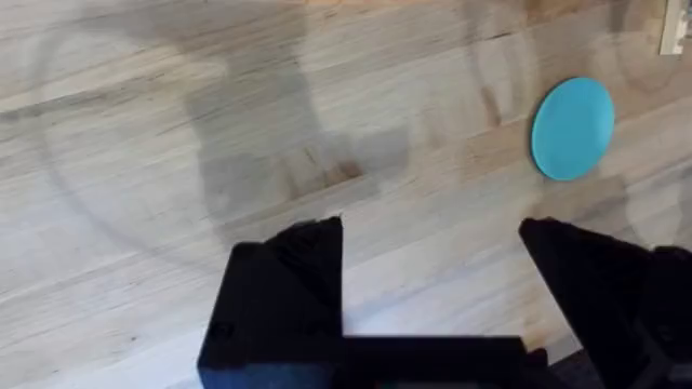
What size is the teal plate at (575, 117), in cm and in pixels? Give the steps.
Actual size ≈ 11.7 cm
Edges: (548, 176), (596, 81)
Size in the image = √((596 - 548)² + (176 - 81)²) = 106 px
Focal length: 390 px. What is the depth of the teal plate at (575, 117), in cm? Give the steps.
Distance = focal length × actual size / size in the image = 390 × 11.7 / 106 = 43.0 cm
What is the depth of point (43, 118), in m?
0.30
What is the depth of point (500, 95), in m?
0.41
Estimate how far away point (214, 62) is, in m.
0.32
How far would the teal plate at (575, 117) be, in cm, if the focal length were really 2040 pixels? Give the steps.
Distance = focal length × actual size / size in the image = 2040 × 11.7 / 106 = 225.2 cm
